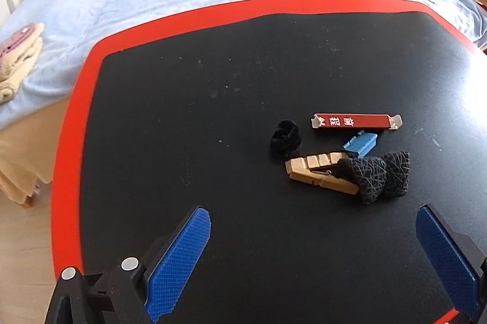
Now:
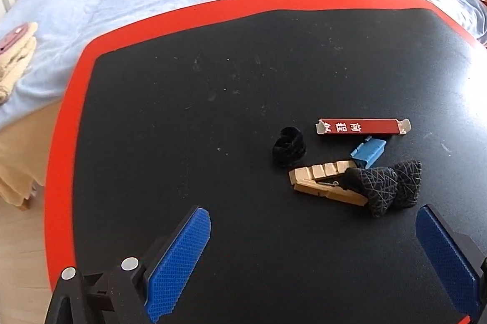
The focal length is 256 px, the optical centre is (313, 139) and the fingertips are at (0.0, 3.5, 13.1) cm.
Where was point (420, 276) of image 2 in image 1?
[411, 262]
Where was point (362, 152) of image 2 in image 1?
[354, 145]
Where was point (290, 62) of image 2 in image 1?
[288, 62]
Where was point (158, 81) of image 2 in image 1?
[163, 80]
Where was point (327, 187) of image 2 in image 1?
[320, 175]
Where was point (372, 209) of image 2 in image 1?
[362, 196]
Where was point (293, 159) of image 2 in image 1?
[289, 149]
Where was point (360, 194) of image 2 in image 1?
[351, 183]
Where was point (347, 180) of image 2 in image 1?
[339, 170]
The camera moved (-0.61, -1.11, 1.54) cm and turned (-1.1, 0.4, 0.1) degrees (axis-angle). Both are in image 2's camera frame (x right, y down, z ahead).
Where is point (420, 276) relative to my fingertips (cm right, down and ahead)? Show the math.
In image 1: (411, 262)
Lens distortion: too large to triangulate
Depth ≈ 17.6 cm
Right of the camera ≈ 8.8 cm
Down from the camera ≈ 11.2 cm
Offset = (right, down, depth) − fingertips = (8.8, 11.2, 17.6) − (0.0, 3.5, 13.1) = (8.8, 7.7, 4.5) cm
Between the fingers? no
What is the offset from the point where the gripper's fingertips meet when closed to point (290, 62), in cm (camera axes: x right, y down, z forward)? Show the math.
In image 1: (288, 62)
Lens distortion: small
With the camera's turn undone = (288, 62) rotated by (1.1, -0.4, -0.1) degrees = (286, 57)
Parallax in y = 57 − 62 = -5 px, too small to triangulate
Depth ≈ 29.2 cm
Right of the camera ≈ -2.7 cm
Down from the camera ≈ -9.2 cm
Offset = (right, down, depth) − fingertips = (-2.7, -9.2, 29.2) − (0.0, 3.5, 13.1) = (-2.7, -12.7, 16.1) cm
Between the fingers? no
